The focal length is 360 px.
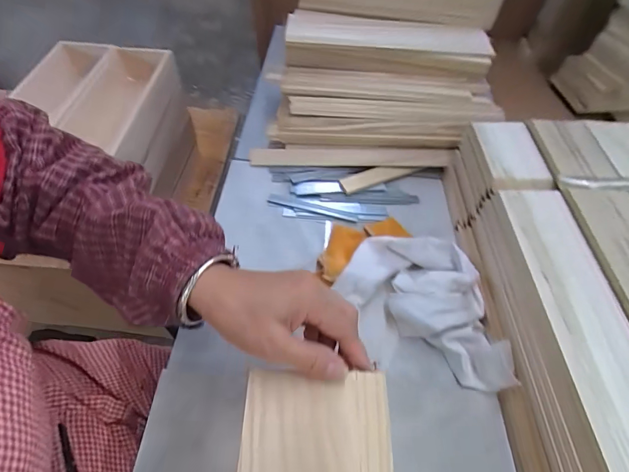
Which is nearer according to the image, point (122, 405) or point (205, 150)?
point (122, 405)

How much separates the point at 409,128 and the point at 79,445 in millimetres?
484

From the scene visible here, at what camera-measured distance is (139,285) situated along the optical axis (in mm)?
254

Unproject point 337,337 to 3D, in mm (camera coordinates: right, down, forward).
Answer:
(17, 76, 266)

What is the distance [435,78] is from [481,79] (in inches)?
2.38

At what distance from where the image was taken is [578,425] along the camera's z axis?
23.7 centimetres

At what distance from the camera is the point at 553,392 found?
0.259 m

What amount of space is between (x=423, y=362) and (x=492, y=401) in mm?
65

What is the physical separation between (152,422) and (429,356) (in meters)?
0.255

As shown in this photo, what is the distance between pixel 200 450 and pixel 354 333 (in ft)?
0.519

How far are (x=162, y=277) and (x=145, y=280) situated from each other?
1.2 centimetres

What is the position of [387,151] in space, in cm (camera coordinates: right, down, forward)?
(9.7, -11.3, 47.7)

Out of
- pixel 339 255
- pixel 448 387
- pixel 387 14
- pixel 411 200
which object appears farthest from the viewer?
pixel 387 14

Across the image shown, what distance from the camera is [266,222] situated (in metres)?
0.438

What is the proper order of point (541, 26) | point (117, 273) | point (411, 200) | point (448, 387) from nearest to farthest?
1. point (117, 273)
2. point (448, 387)
3. point (411, 200)
4. point (541, 26)

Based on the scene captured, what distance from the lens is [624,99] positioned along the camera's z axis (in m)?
0.559

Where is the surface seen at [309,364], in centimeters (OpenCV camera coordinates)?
(-0.3, 8.9, 24.7)

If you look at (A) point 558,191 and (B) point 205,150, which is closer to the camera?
(A) point 558,191

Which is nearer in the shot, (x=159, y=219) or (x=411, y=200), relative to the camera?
(x=159, y=219)

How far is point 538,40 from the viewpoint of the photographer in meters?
0.742

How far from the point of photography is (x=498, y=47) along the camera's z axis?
798mm

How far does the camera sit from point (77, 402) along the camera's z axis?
1.061 feet

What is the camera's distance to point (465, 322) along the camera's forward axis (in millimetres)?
338
